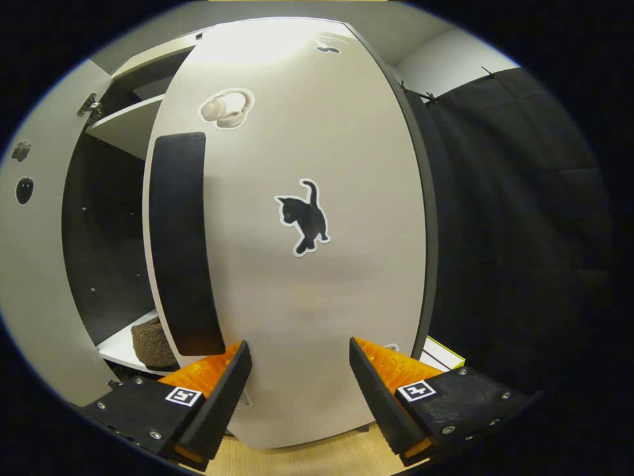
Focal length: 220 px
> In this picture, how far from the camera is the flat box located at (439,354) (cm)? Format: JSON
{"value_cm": 31.2}
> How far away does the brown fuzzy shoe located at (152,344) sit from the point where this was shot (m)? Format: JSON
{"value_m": 0.160}
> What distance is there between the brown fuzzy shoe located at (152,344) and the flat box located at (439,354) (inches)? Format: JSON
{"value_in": 19.3}
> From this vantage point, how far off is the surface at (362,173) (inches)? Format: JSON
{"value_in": 6.1}
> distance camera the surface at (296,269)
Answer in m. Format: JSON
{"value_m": 0.140}
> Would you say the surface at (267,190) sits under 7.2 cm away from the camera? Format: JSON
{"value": false}
